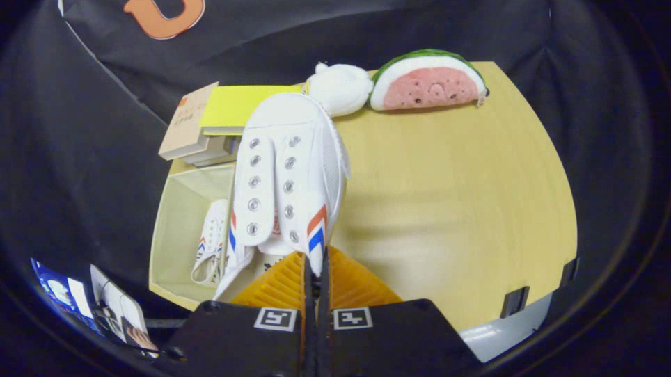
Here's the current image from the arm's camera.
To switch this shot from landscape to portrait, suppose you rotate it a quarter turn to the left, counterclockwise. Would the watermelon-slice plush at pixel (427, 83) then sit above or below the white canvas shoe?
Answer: Above.
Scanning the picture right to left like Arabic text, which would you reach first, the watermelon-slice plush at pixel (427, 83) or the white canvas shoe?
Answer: The watermelon-slice plush.
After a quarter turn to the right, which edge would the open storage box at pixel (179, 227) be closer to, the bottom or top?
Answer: Top.
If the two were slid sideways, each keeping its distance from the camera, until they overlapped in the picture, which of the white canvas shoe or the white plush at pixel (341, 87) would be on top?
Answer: The white canvas shoe.
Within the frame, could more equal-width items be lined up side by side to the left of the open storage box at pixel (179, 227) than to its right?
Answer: No.
